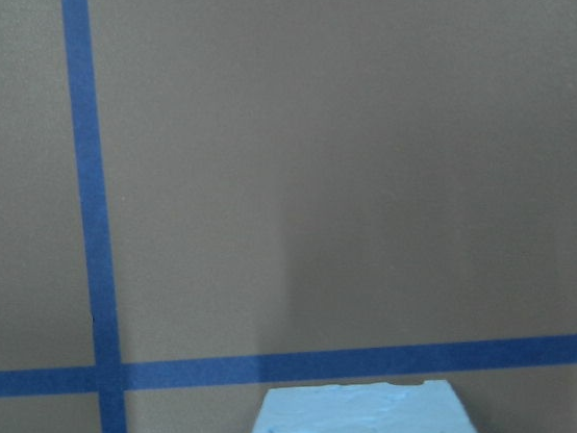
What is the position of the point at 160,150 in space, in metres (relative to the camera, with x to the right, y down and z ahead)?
(-0.046, -0.024, 0.174)

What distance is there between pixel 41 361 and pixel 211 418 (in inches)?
2.65

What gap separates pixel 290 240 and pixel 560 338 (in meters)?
0.096

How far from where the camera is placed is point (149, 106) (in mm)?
175

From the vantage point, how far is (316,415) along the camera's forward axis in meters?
0.142

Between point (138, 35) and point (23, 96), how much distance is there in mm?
49

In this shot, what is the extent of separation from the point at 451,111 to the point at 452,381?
0.301 ft

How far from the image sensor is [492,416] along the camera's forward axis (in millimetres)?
163

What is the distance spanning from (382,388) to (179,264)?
82 mm

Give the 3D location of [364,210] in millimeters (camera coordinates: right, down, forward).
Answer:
(26, -2, 167)

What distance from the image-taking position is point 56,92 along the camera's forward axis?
0.178 m

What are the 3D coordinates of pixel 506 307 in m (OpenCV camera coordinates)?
(0.073, 0.031, 0.163)

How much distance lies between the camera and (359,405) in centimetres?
14.7

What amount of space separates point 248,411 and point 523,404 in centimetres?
9.4

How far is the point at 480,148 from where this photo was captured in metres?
0.163

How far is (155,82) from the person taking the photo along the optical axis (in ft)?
0.572

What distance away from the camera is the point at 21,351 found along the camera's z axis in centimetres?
17.9

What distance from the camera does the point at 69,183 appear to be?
177 mm
